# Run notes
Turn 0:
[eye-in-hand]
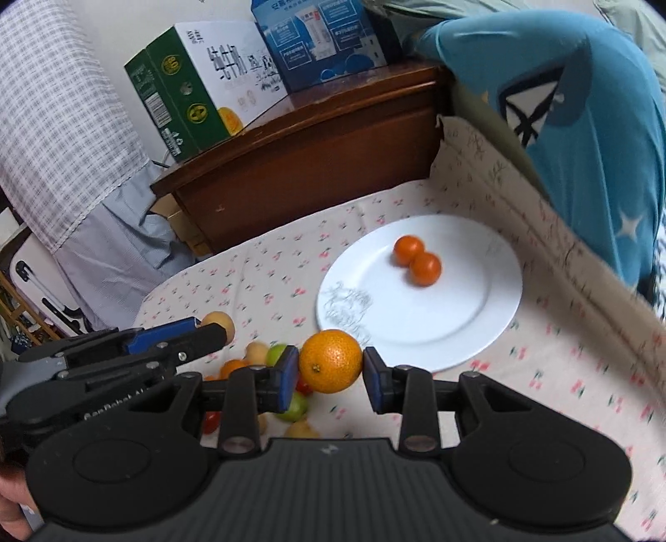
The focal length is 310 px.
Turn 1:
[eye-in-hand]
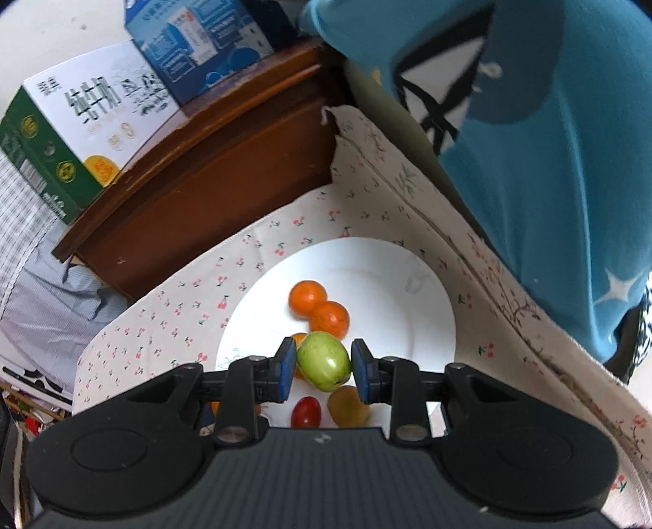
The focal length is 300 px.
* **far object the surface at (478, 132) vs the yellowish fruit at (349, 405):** the yellowish fruit at (349, 405)
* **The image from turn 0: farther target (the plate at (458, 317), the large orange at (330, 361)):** the plate
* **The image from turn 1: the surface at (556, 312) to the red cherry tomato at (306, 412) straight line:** 6 inches
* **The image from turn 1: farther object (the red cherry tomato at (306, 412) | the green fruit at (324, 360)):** the red cherry tomato
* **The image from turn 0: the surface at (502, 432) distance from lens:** 2 inches
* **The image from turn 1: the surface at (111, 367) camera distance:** 14 inches
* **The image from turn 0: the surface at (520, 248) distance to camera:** 10 inches
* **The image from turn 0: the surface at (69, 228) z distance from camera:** 21 inches
